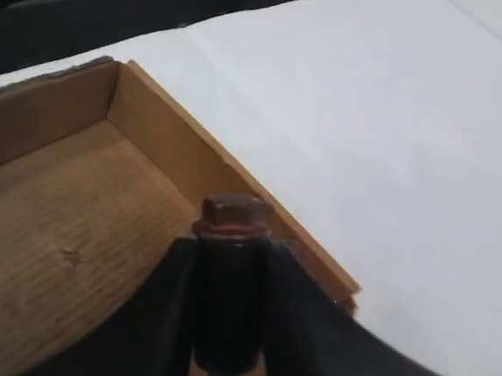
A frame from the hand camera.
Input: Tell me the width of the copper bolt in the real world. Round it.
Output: 2 cm
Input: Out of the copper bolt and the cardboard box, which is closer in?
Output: the copper bolt
